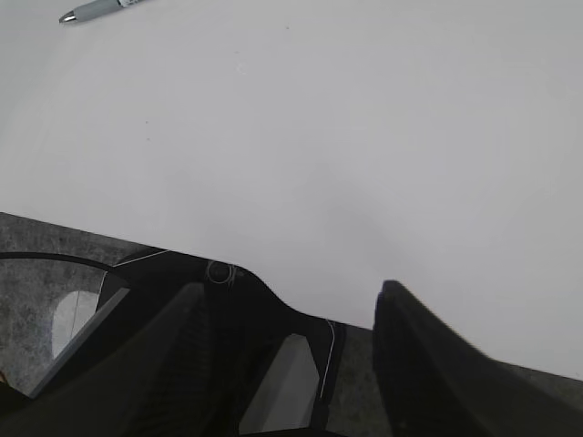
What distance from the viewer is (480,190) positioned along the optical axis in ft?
1.10

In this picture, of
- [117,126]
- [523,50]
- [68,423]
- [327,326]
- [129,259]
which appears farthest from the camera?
[129,259]

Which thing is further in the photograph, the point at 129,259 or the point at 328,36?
the point at 129,259

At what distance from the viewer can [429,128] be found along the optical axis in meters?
0.34

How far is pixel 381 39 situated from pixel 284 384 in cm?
64.8

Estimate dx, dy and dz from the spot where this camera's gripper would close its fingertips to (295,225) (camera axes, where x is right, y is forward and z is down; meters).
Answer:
(0.003, 0.231, -0.006)

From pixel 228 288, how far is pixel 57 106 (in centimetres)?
65.2

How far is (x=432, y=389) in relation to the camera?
3.08 inches

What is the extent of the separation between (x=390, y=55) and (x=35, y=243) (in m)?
1.19

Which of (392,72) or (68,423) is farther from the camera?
(392,72)

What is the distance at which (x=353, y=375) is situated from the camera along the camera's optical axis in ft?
3.53

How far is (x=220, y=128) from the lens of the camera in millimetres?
363

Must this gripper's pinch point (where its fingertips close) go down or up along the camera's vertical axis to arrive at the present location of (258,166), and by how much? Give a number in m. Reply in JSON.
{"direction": "up", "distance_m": 0.054}

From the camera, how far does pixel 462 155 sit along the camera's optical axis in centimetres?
33.8

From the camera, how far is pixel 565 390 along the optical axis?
3.228ft

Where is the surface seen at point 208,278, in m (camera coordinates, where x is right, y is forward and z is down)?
(-0.191, 1.006, 0.173)

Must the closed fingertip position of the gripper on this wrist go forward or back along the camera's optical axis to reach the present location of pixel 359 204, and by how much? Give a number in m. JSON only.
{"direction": "forward", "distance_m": 0.225}

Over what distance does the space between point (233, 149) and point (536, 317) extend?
260mm

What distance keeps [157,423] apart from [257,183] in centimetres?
28.5

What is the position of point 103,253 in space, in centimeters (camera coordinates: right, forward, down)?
(-50.0, 118.7, 13.8)

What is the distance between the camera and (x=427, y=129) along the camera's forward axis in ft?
1.12

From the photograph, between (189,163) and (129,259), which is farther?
(129,259)

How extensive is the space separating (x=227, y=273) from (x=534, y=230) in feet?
2.50

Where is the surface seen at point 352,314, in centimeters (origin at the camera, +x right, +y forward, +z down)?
(4.6, 34.5, 8.7)

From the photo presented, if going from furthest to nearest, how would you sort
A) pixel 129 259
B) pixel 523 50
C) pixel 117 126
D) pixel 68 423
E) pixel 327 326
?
1. pixel 129 259
2. pixel 327 326
3. pixel 117 126
4. pixel 523 50
5. pixel 68 423

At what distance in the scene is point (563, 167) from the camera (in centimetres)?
32.9

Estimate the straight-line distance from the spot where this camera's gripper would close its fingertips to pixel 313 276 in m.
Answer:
0.23
